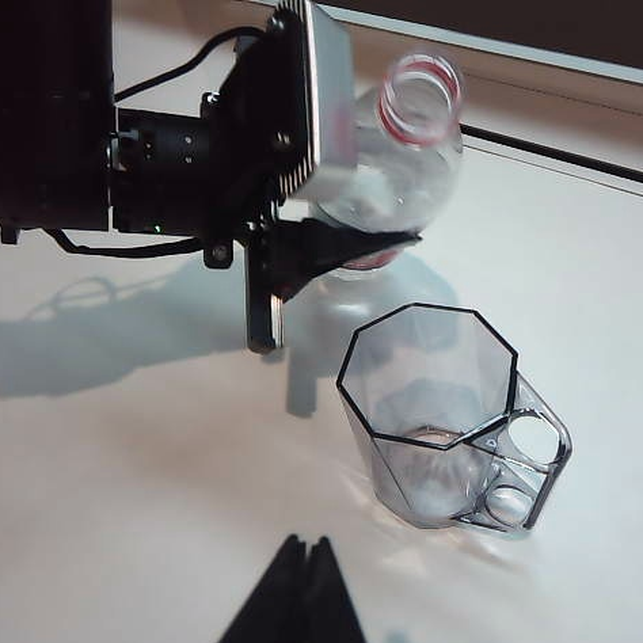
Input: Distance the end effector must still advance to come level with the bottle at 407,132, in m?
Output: Roughly 0.194 m
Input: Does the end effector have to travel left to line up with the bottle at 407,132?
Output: No
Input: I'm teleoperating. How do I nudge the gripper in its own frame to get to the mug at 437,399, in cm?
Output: Right 4.3 cm, down 13.5 cm and forward 21.0 cm
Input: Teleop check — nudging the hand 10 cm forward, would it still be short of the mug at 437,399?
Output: Yes
